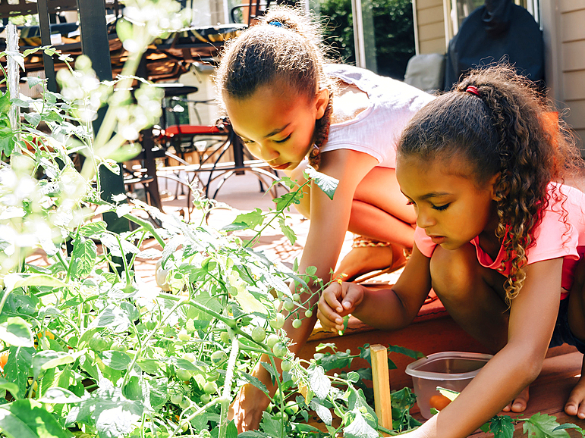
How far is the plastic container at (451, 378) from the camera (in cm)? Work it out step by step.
Edge pixels: (418, 407), (492, 355)
Real span ≈ 20.1 cm
Span in the image = √((492 - 418)² + (407 - 355)²) = 90 px
Focal length ≈ 630 px
Distance from the camera = focal length × real span / span in the image = 630 × 20.1 / 90 = 140.7 cm
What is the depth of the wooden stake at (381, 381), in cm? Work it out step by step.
Edge pixels: (378, 343), (384, 428)
Real span ≈ 15.2 cm
Span in the image = √((384 - 378)² + (428 - 343)²) = 85 px
Distance from the camera = focal length × real span / span in the image = 630 × 15.2 / 85 = 112.7 cm
